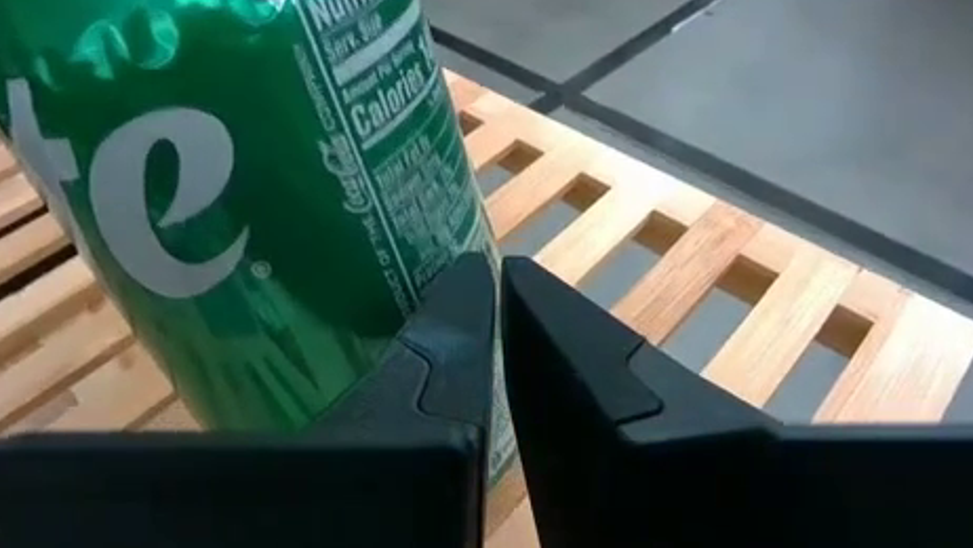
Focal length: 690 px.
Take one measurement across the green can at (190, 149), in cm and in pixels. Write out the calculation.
Actual size ≈ 6.2 cm
Edges: (45, 198), (437, 67)
Apparent size = √((437 − 45)² + (198 − 67)²) = 413 px
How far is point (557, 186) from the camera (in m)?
0.216
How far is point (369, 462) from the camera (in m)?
0.034
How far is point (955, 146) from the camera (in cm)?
166.5
